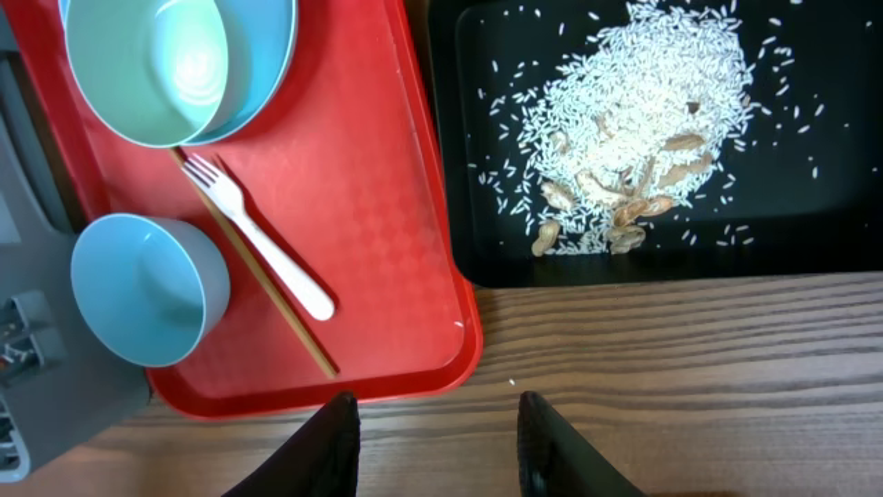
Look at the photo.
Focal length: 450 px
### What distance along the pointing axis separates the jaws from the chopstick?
23.6 centimetres more.

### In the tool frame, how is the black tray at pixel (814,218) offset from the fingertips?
It's 22.6 centimetres to the right, 2.4 centimetres down and 18.0 centimetres forward.

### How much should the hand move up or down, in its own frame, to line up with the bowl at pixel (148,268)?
The TCP, moving up or down in gripper coordinates to center on the bowl at pixel (148,268), needs to go 10.0 centimetres down.

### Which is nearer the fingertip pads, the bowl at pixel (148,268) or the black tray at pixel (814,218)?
The closer one is the black tray.

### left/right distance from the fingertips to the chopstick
Just about 13.5 centimetres to the left.

